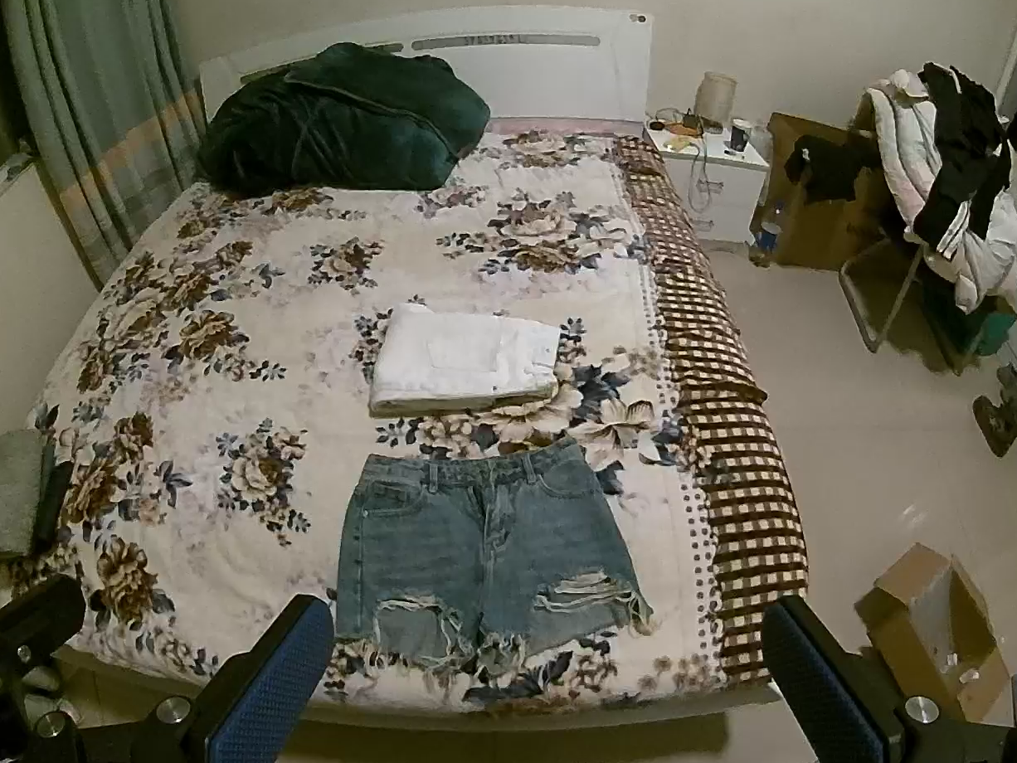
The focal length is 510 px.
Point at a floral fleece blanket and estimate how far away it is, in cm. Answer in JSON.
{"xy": [202, 400], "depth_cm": 93.4}
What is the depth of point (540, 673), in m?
0.72
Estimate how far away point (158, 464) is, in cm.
84.3
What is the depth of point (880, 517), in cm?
145.0
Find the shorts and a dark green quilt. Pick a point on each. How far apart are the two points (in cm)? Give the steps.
Shorts: pixel (479, 564), depth ≈ 79.0 cm
Dark green quilt: pixel (354, 115), depth ≈ 131.5 cm
Offset in the image plane ≈ 136.7 cm
Depth offset = 131.5 − 79.0 = 52.5 cm
Straight-line distance = √(offset in the image plane² + depth offset²) = √(136.7² + 52.5²) = 146.4 cm
